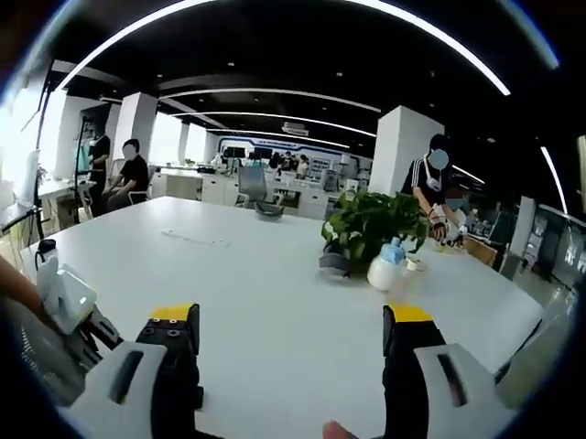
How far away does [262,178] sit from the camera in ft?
8.680

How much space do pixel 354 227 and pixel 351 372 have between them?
0.435 m

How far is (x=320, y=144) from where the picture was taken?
5.134 meters

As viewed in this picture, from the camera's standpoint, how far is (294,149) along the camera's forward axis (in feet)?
16.688

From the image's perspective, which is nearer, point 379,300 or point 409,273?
point 409,273

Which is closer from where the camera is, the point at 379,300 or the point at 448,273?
the point at 379,300

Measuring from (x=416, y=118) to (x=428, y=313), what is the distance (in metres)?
2.966

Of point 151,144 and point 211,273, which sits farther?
point 151,144

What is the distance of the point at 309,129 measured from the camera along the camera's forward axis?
509.5cm

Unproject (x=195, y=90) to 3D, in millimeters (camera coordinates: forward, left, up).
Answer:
(3100, 2070, 2800)

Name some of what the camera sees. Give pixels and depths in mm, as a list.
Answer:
- white bottle (383,270): 492 mm
- potted plant (366,224): 540 mm
- table (275,293): 454 mm

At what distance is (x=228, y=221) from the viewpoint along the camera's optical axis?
37.00 inches

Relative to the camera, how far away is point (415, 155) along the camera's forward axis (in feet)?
7.742

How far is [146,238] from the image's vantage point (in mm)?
576

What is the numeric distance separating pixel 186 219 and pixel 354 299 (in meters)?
0.824

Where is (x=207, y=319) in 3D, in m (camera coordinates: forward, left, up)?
(0.319, 0.166, -0.198)

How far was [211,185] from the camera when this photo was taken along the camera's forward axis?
2783 mm

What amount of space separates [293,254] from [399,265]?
372 mm
